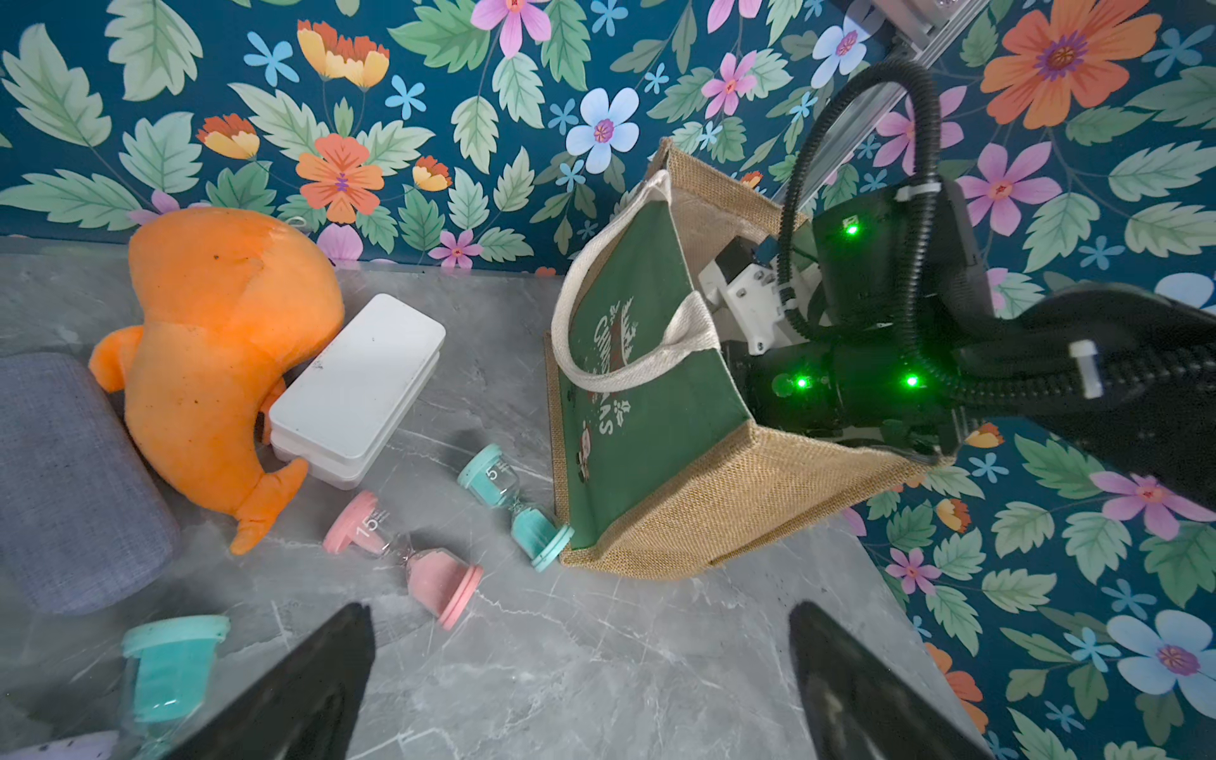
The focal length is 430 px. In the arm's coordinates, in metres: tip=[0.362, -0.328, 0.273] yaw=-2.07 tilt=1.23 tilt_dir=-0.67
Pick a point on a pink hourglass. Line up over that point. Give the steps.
Pink hourglass: at (407, 551)
Where the gripper would land: (406, 724)
Offset right in the picture ≈ -0.027 m
Offset up in the picture ≈ 0.097 m
Picture right, in the arm's axes = (cos(yaw), sin(yaw)) = (cos(-2.07), sin(-2.07)) = (-0.479, -0.878)
Picture up, in the arm's axes = (-sin(yaw), cos(yaw)) = (0.878, -0.479)
Move = offset right × picture right + offset up × picture up = -0.027 × (-0.479, -0.878) + 0.097 × (0.878, -0.479) = (0.098, -0.023) m
New position = tip + move = (0.362, -0.328) + (0.098, -0.023) = (0.460, -0.351) m
Distance to move = √(0.098² + (-0.023)²) = 0.101 m
Lined up to begin with (within 0.02 m)? 0.101 ≥ 0.02, so no
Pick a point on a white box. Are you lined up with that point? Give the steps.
White box: at (361, 380)
Where the gripper would land: (406, 724)
Offset right in the picture ≈ -0.093 m
Offset up in the picture ≈ 0.186 m
Picture right, in the arm's axes = (cos(yaw), sin(yaw)) = (cos(-2.07), sin(-2.07)) = (-0.479, -0.878)
Picture up, in the arm's axes = (-sin(yaw), cos(yaw)) = (0.878, -0.479)
Move = offset right × picture right + offset up × picture up = -0.093 × (-0.479, -0.878) + 0.186 × (0.878, -0.479) = (0.208, -0.007) m
New position = tip + move = (0.362, -0.328) + (0.208, -0.007) = (0.570, -0.335) m
Distance to move = √(0.208² + (-0.007)²) = 0.208 m
Lined up (within 0.02 m)? 0.208 ≥ 0.02, so no
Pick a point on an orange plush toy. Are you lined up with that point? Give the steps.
Orange plush toy: at (217, 342)
Where the gripper would land: (406, 724)
Offset right in the picture ≈ -0.176 m
Offset up in the picture ≈ 0.173 m
Picture right, in the arm's axes = (cos(yaw), sin(yaw)) = (cos(-2.07), sin(-2.07)) = (-0.479, -0.878)
Picture up, in the arm's axes = (-sin(yaw), cos(yaw)) = (0.878, -0.479)
Move = offset right × picture right + offset up × picture up = -0.176 × (-0.479, -0.878) + 0.173 × (0.878, -0.479) = (0.236, 0.072) m
New position = tip + move = (0.362, -0.328) + (0.236, 0.072) = (0.598, -0.256) m
Distance to move = √(0.236² + 0.072²) = 0.247 m
Lined up (within 0.02 m)? 0.247 ≥ 0.02, so no
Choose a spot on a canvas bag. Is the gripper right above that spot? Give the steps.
Canvas bag: at (711, 513)
Where the gripper would land: (406, 724)
Offset right in the picture ≈ 0.151 m
Offset up in the picture ≈ 0.103 m
Picture right, in the arm's axes = (cos(yaw), sin(yaw)) = (cos(-2.07), sin(-2.07)) = (-0.479, -0.878)
Picture up, in the arm's axes = (-sin(yaw), cos(yaw)) = (0.878, -0.479)
Move = offset right × picture right + offset up × picture up = 0.151 × (-0.479, -0.878) + 0.103 × (0.878, -0.479) = (0.018, -0.182) m
New position = tip + move = (0.362, -0.328) + (0.018, -0.182) = (0.380, -0.510) m
Distance to move = √(0.018² + (-0.182)²) = 0.183 m
Lined up (within 0.02 m)? 0.183 ≥ 0.02, so no
